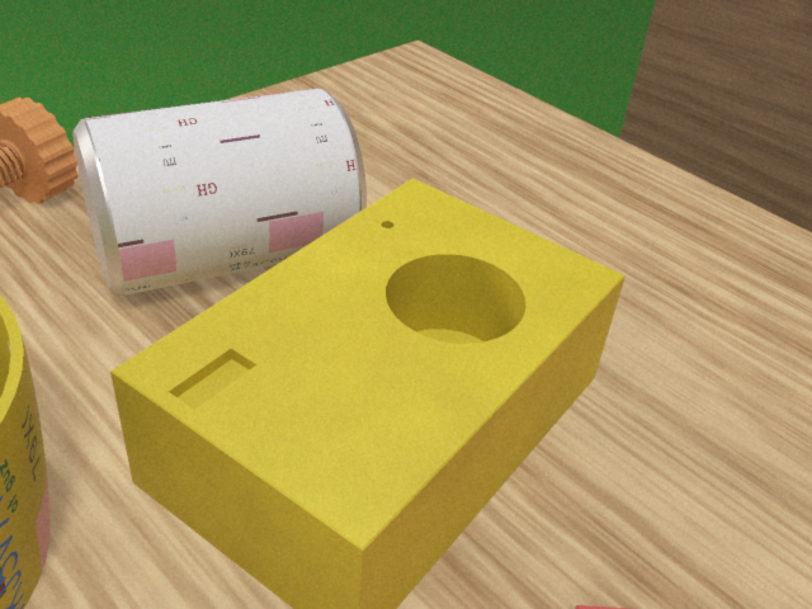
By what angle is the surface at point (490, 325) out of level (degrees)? 90 deg.
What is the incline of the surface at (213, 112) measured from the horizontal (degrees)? 2 deg.
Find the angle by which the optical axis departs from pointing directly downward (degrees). 51 deg.
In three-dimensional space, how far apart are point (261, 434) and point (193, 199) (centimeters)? 13 cm.
